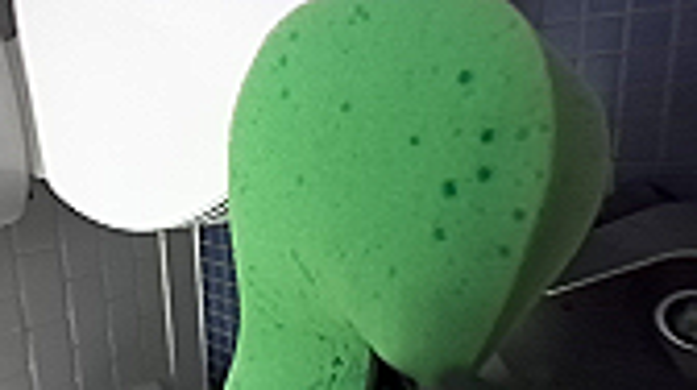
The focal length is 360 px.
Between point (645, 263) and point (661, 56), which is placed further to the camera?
point (661, 56)

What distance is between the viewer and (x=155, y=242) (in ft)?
3.21

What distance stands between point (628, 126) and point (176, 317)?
1.08 metres

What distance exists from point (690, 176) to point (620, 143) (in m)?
0.10

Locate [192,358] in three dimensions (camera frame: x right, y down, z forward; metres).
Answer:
(-0.419, 0.463, 1.039)

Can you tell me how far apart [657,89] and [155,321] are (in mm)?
1165

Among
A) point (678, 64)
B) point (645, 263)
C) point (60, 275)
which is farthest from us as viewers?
point (60, 275)

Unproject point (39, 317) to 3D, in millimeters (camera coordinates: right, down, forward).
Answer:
(-641, 255, 769)

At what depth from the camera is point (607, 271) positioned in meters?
0.34

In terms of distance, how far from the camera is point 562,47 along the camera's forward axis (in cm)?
55.8

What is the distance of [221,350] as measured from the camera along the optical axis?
3.361 ft

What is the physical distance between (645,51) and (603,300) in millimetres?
388

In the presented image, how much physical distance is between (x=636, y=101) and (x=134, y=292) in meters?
1.12

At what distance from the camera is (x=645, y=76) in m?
0.52

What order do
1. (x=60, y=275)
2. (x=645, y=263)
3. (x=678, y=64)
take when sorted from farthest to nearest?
(x=60, y=275) > (x=678, y=64) > (x=645, y=263)

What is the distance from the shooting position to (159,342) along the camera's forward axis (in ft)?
3.23

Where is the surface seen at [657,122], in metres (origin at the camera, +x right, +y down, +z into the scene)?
(0.459, -0.109, 0.516)

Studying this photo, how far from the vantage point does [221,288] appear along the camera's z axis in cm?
98.6

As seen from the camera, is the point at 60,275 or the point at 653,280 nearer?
the point at 653,280

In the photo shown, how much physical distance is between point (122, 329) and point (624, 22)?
3.923ft

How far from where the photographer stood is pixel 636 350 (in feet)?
1.14

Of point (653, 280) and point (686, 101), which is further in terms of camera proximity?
point (686, 101)

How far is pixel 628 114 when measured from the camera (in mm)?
531
